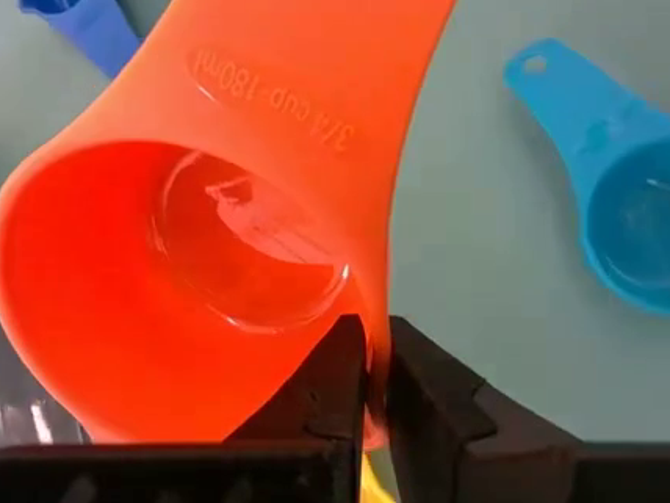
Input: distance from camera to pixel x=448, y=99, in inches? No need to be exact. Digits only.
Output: 10
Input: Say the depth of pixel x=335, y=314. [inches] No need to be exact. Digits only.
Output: 5
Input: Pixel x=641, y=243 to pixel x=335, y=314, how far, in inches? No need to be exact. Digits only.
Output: 7
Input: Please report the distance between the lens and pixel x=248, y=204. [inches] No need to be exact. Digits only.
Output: 5
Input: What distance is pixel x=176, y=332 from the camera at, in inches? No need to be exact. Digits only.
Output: 5
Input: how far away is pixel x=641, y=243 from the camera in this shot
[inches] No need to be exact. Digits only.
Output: 9
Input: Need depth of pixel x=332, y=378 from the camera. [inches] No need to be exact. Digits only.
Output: 3
